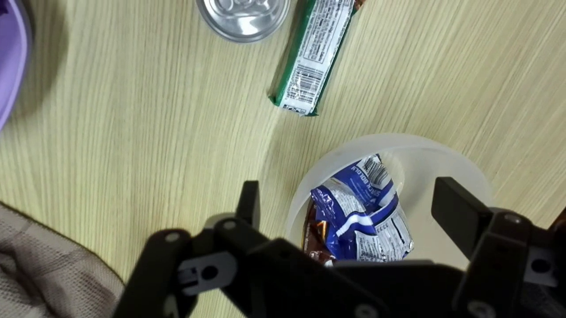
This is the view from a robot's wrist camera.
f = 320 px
- the spot at <332, 235> vs the spot at <277, 247> depth delta (cm): 20.6
- the spot at <503, 17> to the green-wrapped bar at <311, 61> dist (cm): 19.1
- the green-wrapped bar at <311, 61> camera depth (cm): 28.2
- measured distance the spot at <332, 235> to the spot at <277, 247> (cm): 21.7
